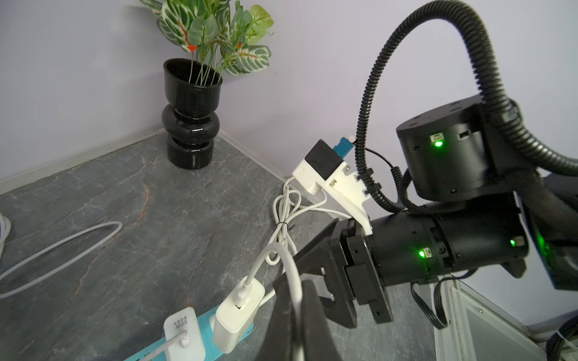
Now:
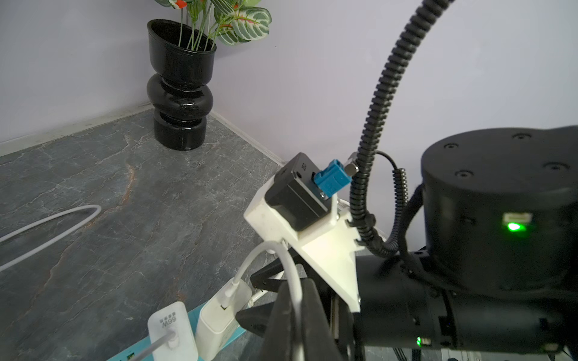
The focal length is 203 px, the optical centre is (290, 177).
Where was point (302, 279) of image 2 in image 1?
moved
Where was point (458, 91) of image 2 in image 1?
hidden
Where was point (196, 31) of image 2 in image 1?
[205, 66]
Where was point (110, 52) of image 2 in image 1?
[130, 85]
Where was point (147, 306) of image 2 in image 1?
[160, 312]
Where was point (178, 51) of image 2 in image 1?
[189, 87]
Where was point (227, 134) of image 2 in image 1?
[232, 153]
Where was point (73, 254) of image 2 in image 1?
[98, 265]
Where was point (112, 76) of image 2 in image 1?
[131, 105]
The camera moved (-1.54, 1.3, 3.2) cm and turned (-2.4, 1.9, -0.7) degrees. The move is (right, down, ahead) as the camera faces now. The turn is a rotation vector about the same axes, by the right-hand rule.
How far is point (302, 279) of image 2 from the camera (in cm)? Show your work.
Same point in image 1: it moved, so can't triangulate
Estimated depth: about 9.5 cm
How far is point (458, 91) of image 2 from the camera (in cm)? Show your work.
Same point in image 1: hidden, so can't triangulate
Estimated depth: about 35.5 cm
